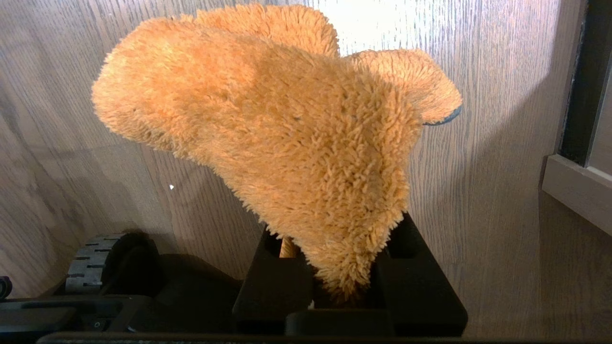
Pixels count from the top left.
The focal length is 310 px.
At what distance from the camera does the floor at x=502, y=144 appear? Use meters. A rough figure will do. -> 0.46 meters or so.
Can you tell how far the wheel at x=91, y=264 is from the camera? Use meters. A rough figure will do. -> Maybe 0.42 meters.
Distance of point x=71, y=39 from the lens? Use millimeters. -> Depth: 411 millimeters.
